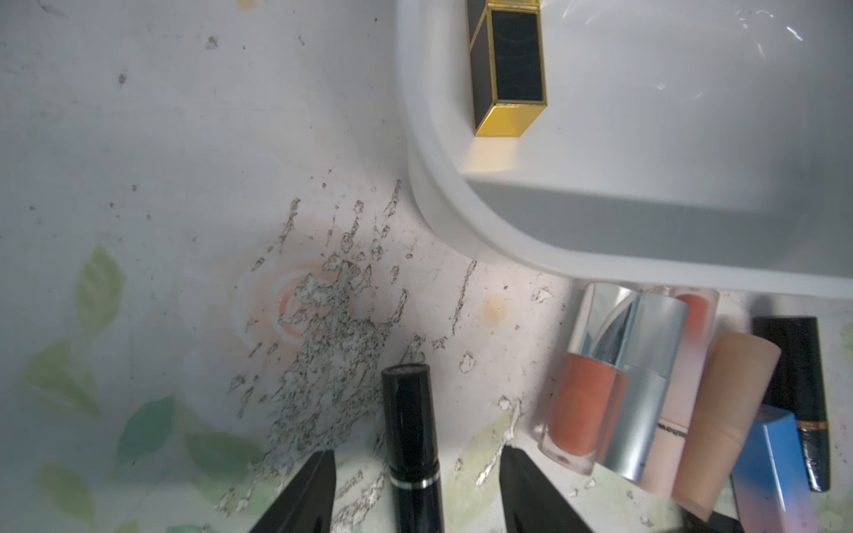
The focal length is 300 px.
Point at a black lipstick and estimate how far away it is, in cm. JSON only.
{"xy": [409, 415], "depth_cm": 11.4}
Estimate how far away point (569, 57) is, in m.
0.145
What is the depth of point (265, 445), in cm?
12.2
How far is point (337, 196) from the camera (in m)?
0.130
